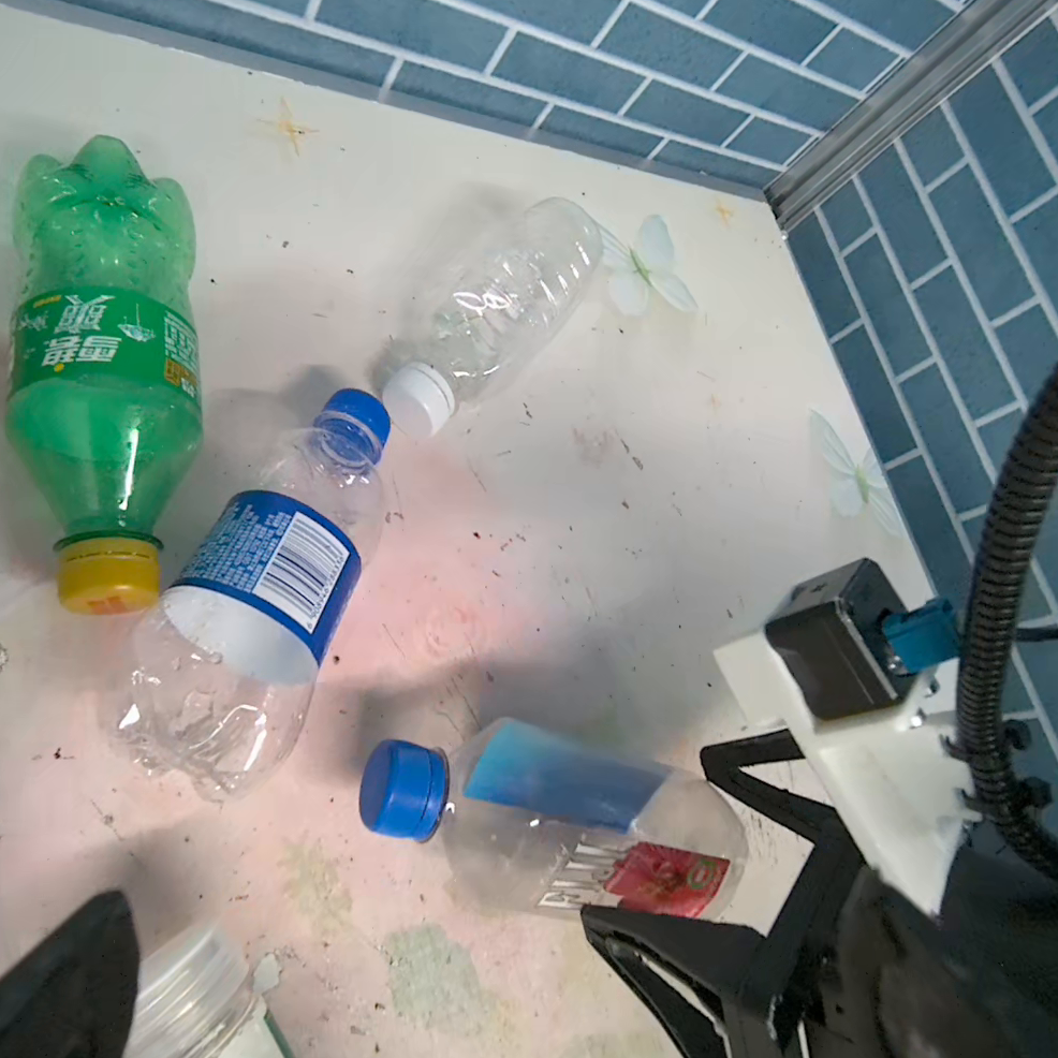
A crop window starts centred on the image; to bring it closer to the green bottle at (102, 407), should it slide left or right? left
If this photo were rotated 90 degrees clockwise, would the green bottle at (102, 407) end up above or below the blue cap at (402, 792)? above
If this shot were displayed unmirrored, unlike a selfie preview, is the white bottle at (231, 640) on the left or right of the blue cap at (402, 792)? left
